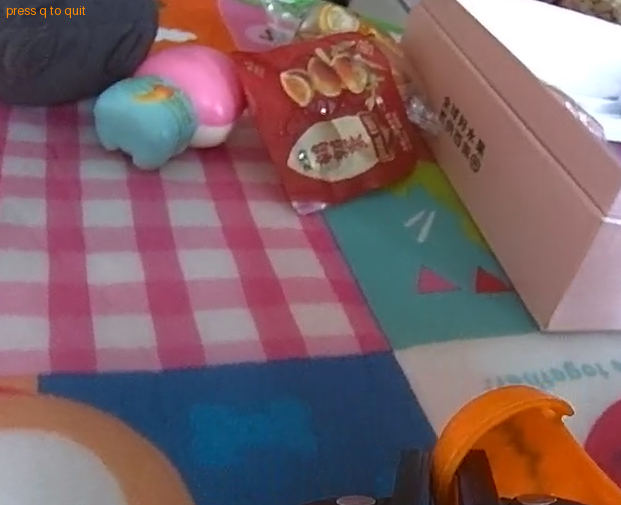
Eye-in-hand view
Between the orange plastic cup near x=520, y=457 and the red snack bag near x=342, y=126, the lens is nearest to the orange plastic cup.
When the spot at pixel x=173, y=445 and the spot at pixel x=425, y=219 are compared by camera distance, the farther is the spot at pixel x=425, y=219.
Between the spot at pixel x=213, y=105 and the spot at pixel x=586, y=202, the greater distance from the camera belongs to the spot at pixel x=213, y=105.
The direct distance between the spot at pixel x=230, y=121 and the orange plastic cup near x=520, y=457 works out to 18.1 centimetres.
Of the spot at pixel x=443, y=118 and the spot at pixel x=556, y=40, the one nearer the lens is the spot at pixel x=443, y=118.
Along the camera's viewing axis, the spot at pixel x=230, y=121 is 27.3 centimetres out.
